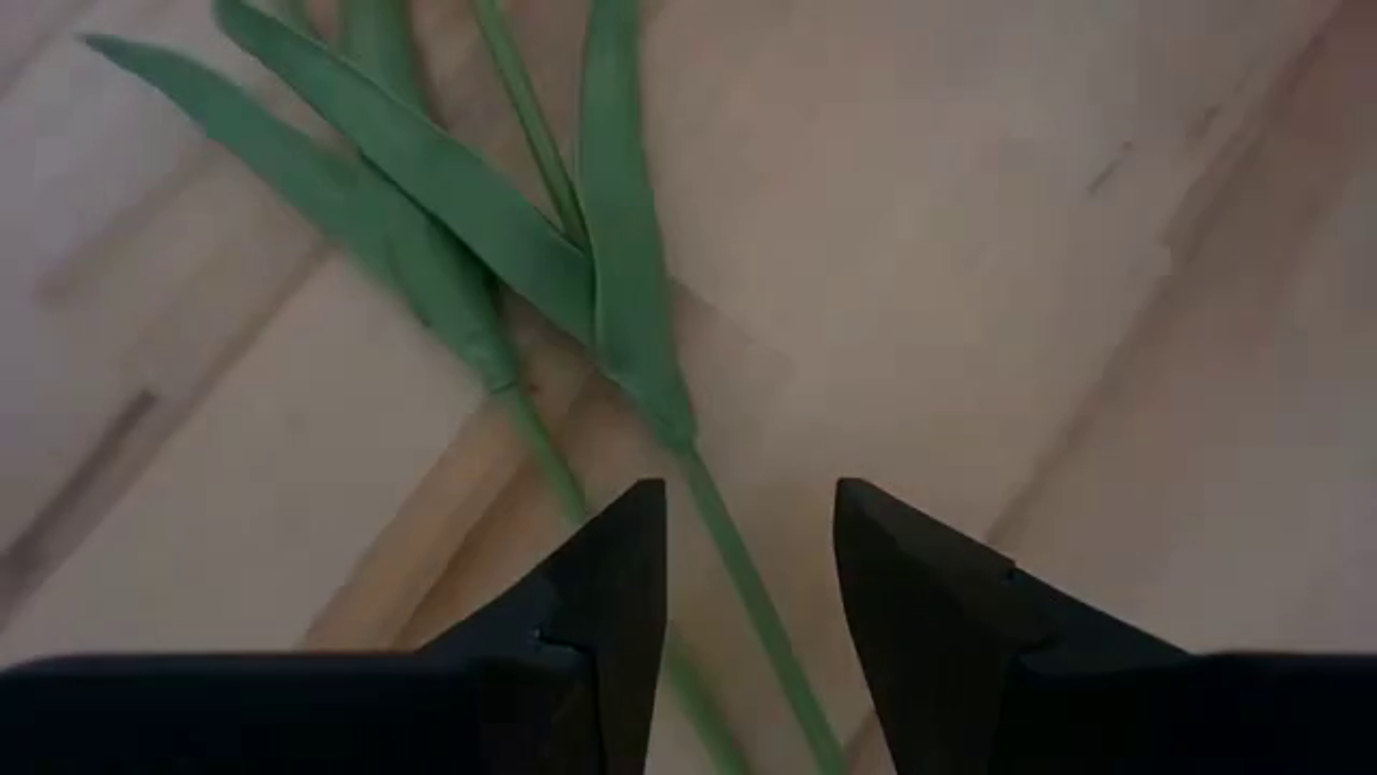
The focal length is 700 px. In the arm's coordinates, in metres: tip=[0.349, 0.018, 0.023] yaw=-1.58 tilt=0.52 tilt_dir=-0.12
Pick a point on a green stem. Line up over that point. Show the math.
Green stem: at (767, 623)
Spot straight below the gripper: (737, 515)
Error right in the picture ≈ 0.005 m
Error up in the picture ≈ -0.020 m
Picture right, in the arm's axes = (cos(yaw), sin(yaw)) = (cos(-1.58), sin(-1.58)) = (-0.009, -1.000)
Picture up, in the arm's axes = (-sin(yaw), cos(yaw)) = (1.000, -0.009)
Move = error right × picture right + error up × picture up = 0.005 × (-0.009, -1.000) + (-0.020) × (1.000, -0.009) = (-0.020, -0.005) m
Goal = tip + move = (0.349, 0.018) + (-0.020, -0.005) = (0.329, 0.013) m
Distance to move = √((-0.020)² + (-0.005)²) = 0.021 m
Lined up before the move (within 0.02 m)? 0.021 ≥ 0.02, so no
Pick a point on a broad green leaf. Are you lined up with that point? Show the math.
Broad green leaf: at (437, 171)
Spot straight below the gripper: (737, 515)
Error right in the picture ≈ -0.058 m
Error up in the picture ≈ 0.063 m
Picture right, in the arm's axes = (cos(yaw), sin(yaw)) = (cos(-1.58), sin(-1.58)) = (-0.009, -1.000)
Picture up, in the arm's axes = (-sin(yaw), cos(yaw)) = (1.000, -0.009)
Move = error right × picture right + error up × picture up = -0.058 × (-0.009, -1.000) + 0.063 × (1.000, -0.009) = (0.064, 0.057) m
Goal = tip + move = (0.349, 0.018) + (0.064, 0.057) = (0.413, 0.075) m
Distance to move = √(0.064² + 0.057²) = 0.086 m
Lined up (within 0.02 m)? 0.086 ≥ 0.02, so no
